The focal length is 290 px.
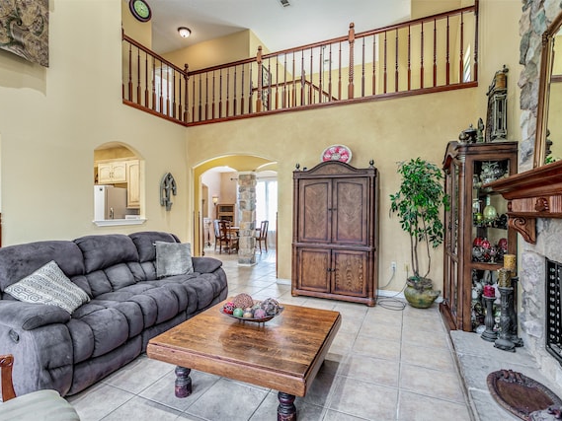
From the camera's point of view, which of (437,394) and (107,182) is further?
(107,182)

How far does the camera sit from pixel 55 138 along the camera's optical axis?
11.5 ft

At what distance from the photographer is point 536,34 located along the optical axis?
211 cm

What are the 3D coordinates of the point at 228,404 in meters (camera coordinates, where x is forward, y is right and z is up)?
(1.88, -0.34, -1.26)

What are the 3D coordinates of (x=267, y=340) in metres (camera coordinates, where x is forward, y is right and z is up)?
(1.89, -0.09, -0.84)

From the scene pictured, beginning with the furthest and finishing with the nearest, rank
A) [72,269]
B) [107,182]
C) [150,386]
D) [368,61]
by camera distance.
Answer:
[368,61]
[107,182]
[72,269]
[150,386]

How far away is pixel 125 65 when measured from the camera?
5012 millimetres

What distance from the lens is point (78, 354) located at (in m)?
1.89

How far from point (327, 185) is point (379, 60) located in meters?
3.65

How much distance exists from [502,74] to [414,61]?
345cm

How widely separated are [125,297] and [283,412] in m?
1.76

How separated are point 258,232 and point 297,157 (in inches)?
182

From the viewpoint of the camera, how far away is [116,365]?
85.8 inches

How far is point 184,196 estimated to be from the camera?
5598 millimetres

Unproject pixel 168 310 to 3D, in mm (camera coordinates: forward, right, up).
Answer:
(2645, -1026, -907)

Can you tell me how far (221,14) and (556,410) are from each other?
6.98 metres

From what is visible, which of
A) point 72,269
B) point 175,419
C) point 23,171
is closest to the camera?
point 175,419

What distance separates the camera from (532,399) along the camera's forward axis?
5.29 ft

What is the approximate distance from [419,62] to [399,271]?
4.06m

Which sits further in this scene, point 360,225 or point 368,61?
point 368,61

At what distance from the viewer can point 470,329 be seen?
2720 millimetres

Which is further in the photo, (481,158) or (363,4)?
(363,4)

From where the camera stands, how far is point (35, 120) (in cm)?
331
